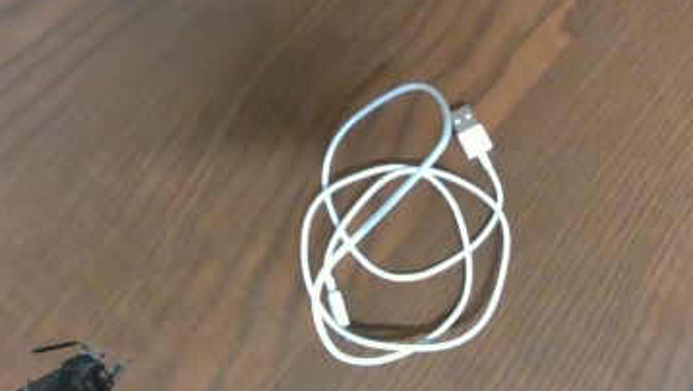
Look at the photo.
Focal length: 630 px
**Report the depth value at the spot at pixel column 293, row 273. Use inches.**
12.5 in

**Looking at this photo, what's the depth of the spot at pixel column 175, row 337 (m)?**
0.320 m

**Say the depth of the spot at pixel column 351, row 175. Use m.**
0.324 m

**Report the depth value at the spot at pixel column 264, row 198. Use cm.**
33.0 cm

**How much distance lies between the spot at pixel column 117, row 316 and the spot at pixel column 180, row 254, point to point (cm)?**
4.3 cm

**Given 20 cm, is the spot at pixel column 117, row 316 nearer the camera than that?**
no

